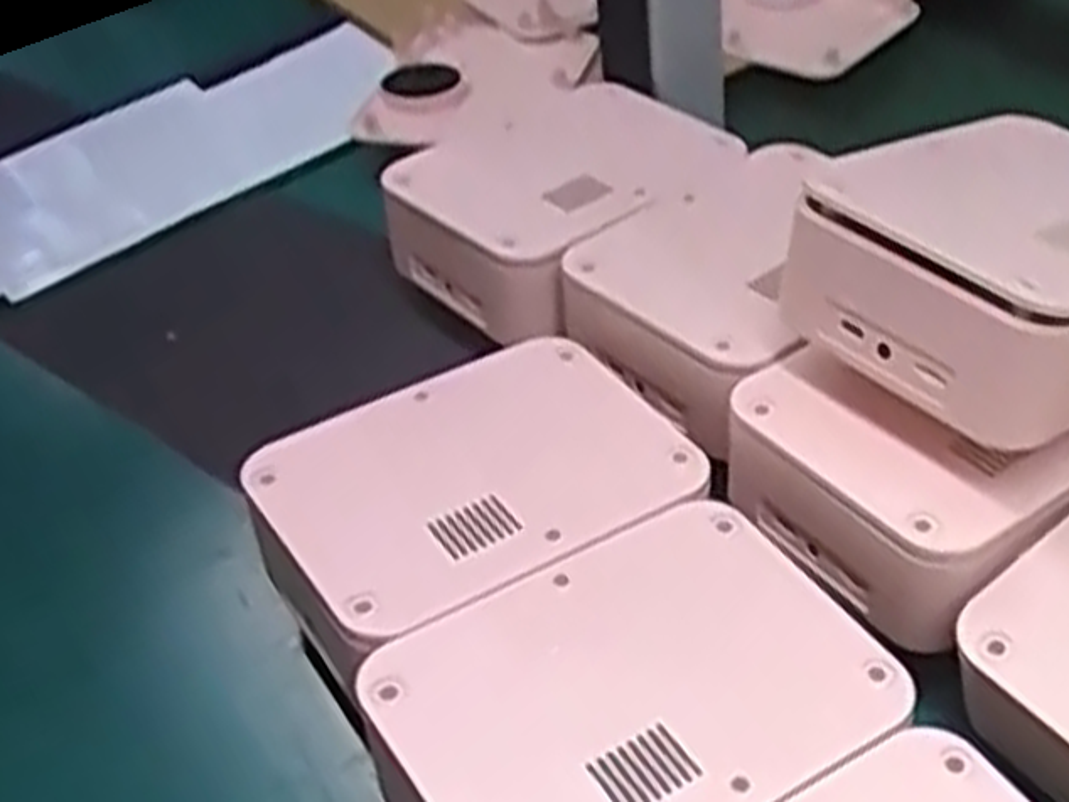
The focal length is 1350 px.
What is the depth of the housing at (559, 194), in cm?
55.8
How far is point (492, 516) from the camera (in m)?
0.419
